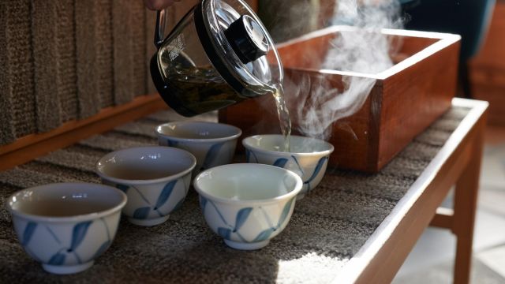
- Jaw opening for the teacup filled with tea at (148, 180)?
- I'd put it at 8.4 cm.
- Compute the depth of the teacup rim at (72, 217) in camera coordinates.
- Roughly 71.6 cm from the viewpoint.
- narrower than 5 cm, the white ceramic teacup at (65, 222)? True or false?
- False.
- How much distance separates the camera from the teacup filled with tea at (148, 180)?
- Estimated at 80.2 cm.
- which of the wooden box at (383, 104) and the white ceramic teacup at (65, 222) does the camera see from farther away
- The wooden box is further away.
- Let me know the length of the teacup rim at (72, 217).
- Around 9.2 cm, longest side.
